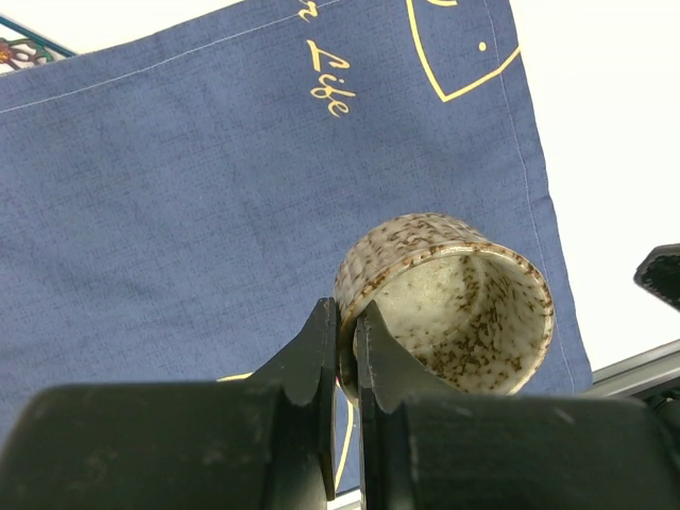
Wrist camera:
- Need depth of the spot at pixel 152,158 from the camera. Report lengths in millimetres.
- 311 millimetres
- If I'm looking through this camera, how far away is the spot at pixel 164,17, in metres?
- 0.297 metres
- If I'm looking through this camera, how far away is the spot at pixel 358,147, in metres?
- 0.327 metres
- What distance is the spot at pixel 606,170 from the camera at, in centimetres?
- 36.2 centimetres
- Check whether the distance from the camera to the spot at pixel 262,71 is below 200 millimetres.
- nope
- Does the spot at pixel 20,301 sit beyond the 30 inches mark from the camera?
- nope
